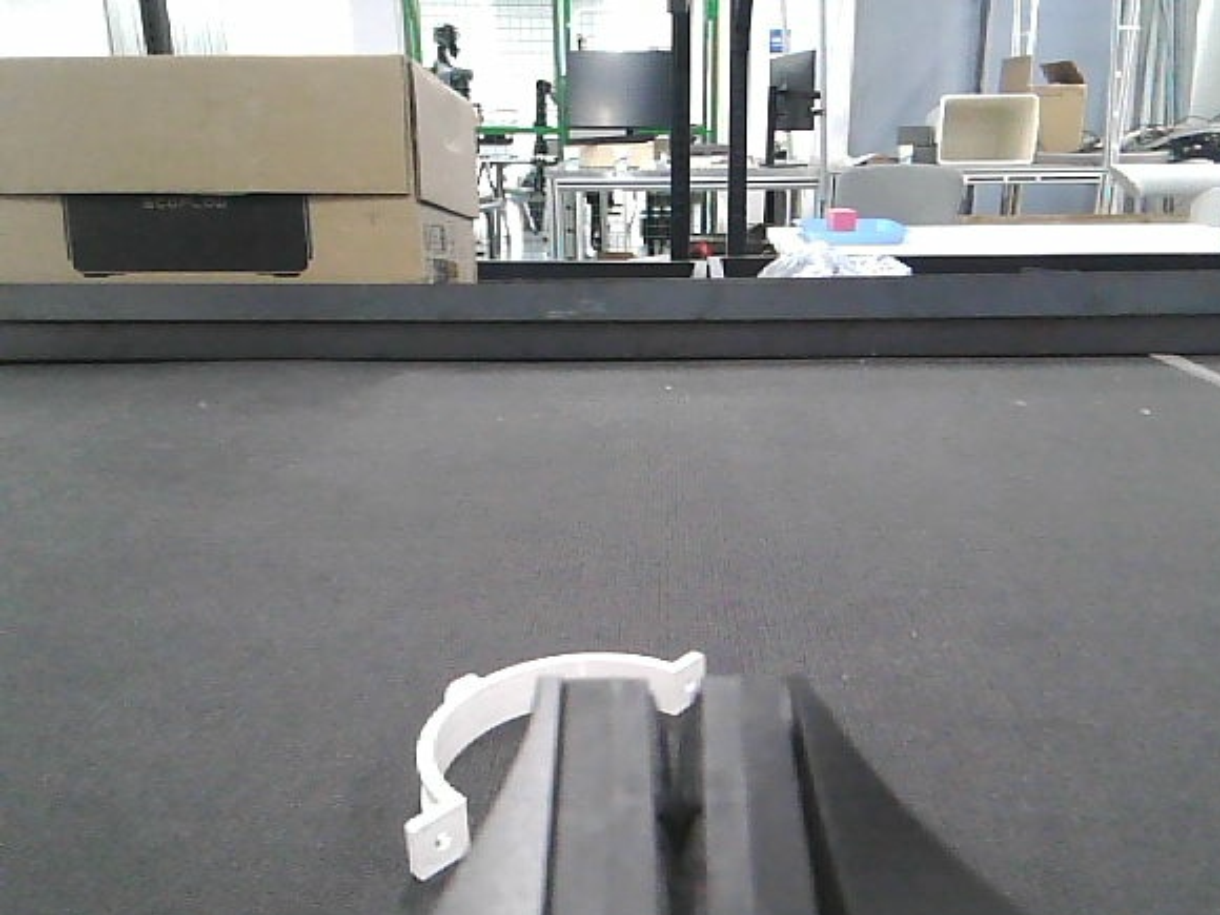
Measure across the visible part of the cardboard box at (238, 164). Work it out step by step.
Physical size ≈ 20.8 cm
Edges: (238, 57), (238, 280)
Size in pixels = 280 − 57 = 223 px
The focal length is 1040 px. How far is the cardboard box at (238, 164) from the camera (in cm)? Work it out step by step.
Distance from the camera = focal length × physical size ÷ size in pixels = 1040 × 20.8 ÷ 223 = 97.0 cm
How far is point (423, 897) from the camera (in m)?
0.333
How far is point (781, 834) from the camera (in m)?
0.088
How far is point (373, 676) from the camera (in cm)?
46.5
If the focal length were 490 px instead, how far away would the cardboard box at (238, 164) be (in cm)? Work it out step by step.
Distance from the camera = focal length × physical size ÷ size in pixels = 490 × 20.8 ÷ 223 = 45.7 cm
